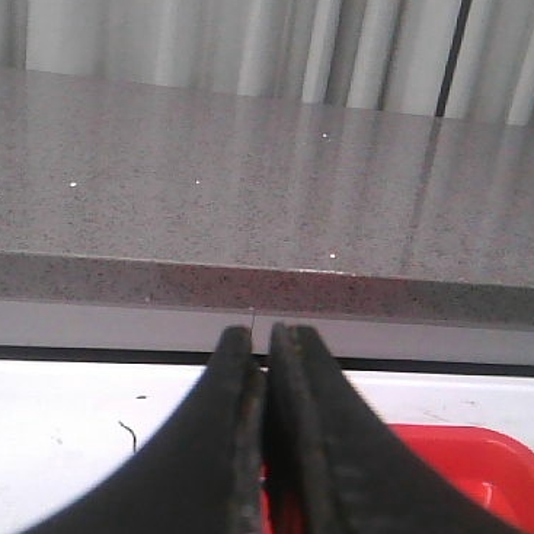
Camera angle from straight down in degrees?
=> 65
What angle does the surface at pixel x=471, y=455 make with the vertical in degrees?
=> 17
